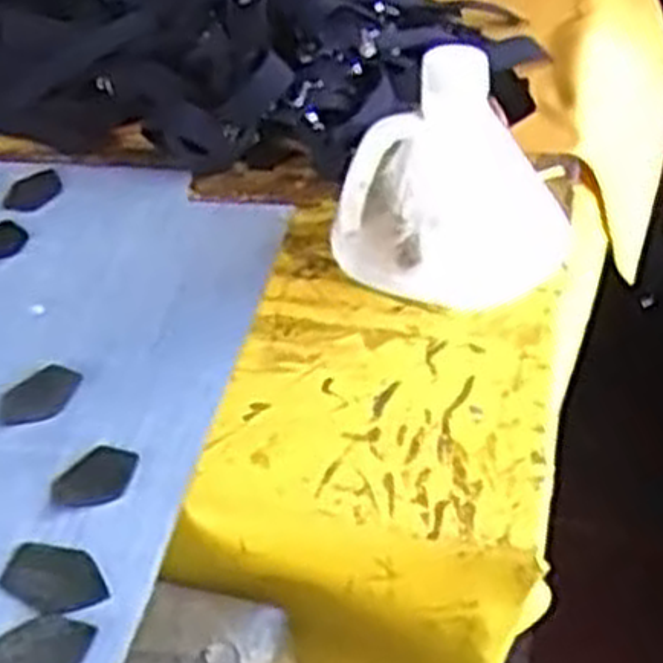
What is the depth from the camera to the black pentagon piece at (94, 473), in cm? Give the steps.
Edges: (57, 507), (135, 453)
Actual size across the line of sight ≈ 5.3 cm
Apparent size = √((135 − 57)² + (507 − 453)²) = 95 px
Focal length ≈ 1200 px
Distance = focal length × actual size / apparent size = 1200 × 5.3 / 95 = 66.9 cm
